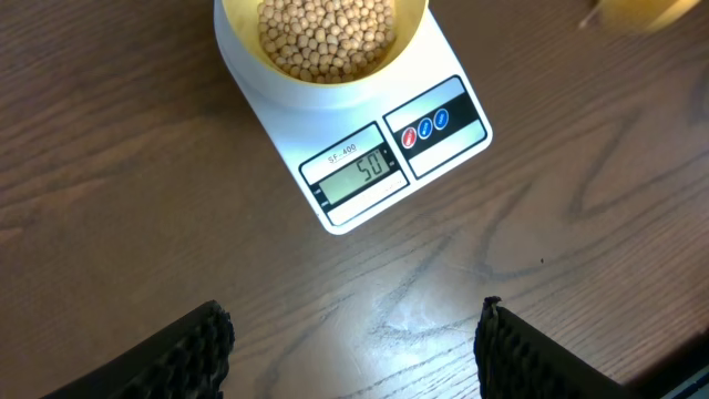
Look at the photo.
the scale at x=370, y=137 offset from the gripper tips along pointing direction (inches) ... 7.5
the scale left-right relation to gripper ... right
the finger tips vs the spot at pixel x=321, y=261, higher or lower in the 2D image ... lower
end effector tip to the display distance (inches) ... 7.3
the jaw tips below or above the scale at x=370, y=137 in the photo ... below
